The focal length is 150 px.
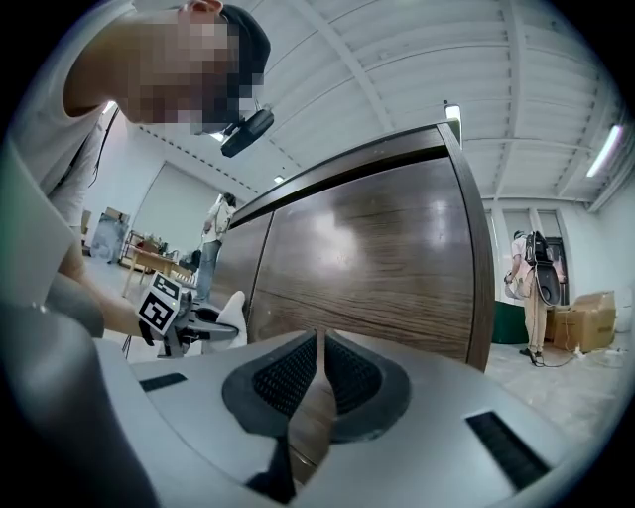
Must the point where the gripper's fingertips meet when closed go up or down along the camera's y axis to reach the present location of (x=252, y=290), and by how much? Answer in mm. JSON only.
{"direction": "down", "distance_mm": 31}

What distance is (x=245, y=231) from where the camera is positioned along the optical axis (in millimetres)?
468

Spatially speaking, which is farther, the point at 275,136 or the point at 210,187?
the point at 210,187

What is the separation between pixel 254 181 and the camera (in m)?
3.700

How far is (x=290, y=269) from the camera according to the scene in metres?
0.270

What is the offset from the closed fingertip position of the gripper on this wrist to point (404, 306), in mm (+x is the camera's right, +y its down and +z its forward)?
(91, -1, 31)

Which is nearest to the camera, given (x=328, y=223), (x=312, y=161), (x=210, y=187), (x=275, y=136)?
(x=328, y=223)

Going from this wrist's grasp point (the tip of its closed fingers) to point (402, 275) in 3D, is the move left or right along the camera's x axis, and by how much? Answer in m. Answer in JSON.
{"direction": "right", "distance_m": 0.093}

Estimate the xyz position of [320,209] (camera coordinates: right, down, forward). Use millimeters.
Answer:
(-2, -82, 265)

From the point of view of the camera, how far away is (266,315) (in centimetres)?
27.5

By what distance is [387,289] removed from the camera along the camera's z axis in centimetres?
15.5

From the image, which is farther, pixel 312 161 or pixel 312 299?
pixel 312 161

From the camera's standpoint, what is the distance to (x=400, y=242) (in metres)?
0.160

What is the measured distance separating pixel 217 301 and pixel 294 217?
0.425 meters

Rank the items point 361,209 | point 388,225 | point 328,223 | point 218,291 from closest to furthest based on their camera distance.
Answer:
point 388,225
point 361,209
point 328,223
point 218,291

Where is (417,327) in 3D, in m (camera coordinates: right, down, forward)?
(0.092, 0.070, 0.122)

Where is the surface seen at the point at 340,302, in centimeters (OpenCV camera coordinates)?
(2.4, 6.0, 18.6)

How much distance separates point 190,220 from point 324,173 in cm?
454.9

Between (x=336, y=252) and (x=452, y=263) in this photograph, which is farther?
(x=336, y=252)

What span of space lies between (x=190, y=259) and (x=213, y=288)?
3.710m

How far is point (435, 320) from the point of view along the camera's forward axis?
0.113 m

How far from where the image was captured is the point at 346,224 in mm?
218

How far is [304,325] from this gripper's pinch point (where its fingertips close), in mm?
120

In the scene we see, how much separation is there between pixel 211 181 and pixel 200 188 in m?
0.360

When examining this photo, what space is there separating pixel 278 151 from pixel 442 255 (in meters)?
3.456

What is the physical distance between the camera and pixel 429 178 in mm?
152

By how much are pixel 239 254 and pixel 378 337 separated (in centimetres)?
45.1
